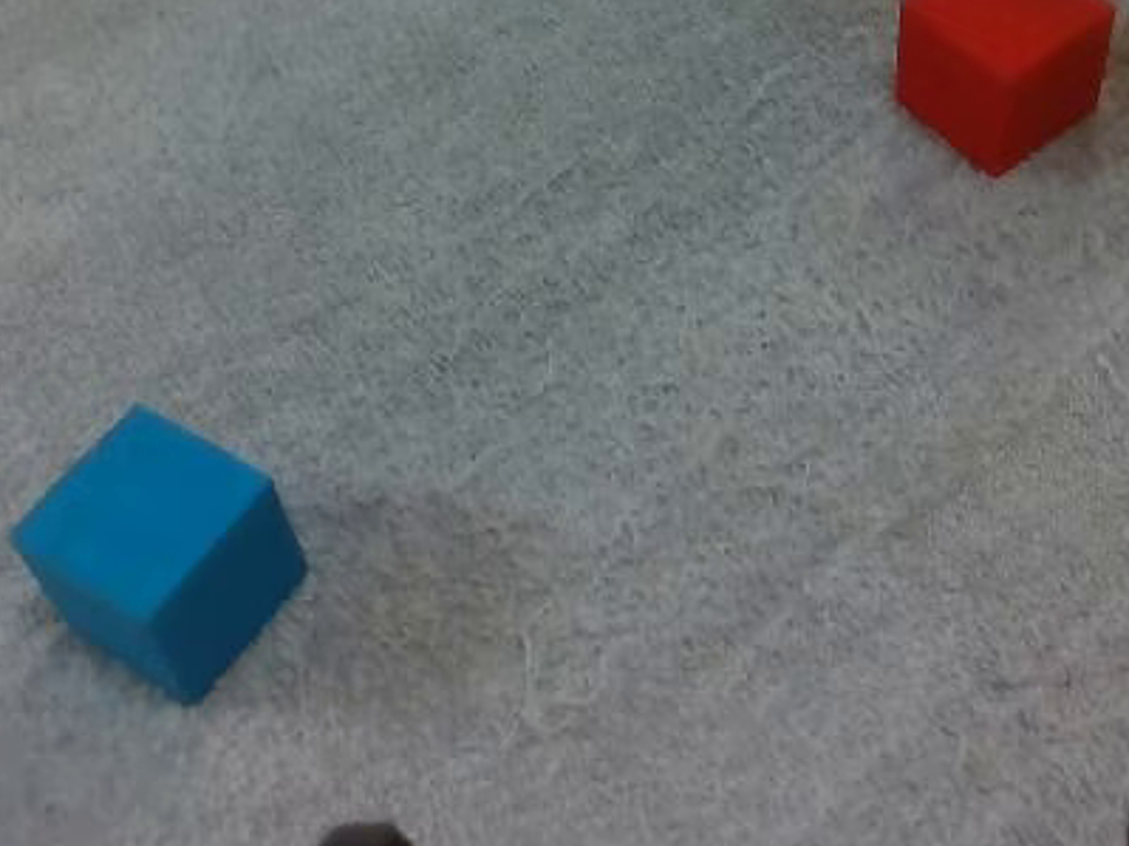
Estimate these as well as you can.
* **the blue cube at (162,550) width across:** 3.5 centimeters.
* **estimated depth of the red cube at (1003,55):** 28.3 centimeters.
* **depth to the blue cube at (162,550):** 23.3 centimeters.
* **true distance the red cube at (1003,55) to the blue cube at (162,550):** 15.1 centimeters.
